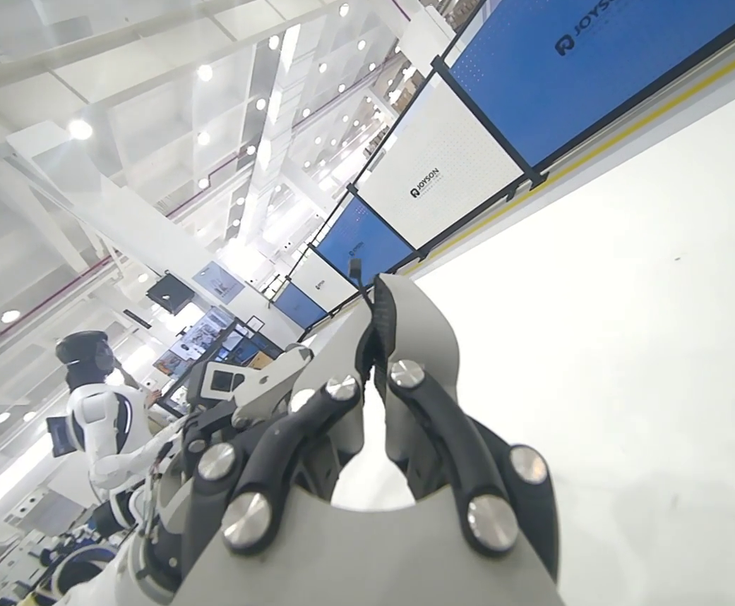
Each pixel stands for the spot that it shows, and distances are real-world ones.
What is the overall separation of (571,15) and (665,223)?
194.5 cm

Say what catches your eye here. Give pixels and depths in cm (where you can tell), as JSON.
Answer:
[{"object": "counter", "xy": [632, 266], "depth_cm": 26.4}, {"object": "zip tie", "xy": [355, 274]}]

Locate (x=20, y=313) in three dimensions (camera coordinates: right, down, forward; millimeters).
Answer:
(-4866, 152, 4653)

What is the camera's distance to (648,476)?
0.160m

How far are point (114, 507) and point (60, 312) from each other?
15.616ft

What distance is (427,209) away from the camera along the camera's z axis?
279.3 cm

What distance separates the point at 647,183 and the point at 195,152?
6.256 metres

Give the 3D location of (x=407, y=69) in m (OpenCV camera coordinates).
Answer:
(0.829, -4.510, 6.111)

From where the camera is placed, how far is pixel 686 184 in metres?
0.275

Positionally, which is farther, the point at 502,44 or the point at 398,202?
the point at 398,202

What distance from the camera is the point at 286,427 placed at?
7.9 cm

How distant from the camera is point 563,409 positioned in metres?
0.227

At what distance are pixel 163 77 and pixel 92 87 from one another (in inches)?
29.37

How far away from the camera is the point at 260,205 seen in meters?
6.344

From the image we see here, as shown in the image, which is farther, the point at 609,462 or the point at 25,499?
the point at 25,499

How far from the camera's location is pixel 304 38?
16.659ft

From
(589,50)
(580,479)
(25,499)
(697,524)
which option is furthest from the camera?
(25,499)

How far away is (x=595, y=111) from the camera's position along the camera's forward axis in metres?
1.691
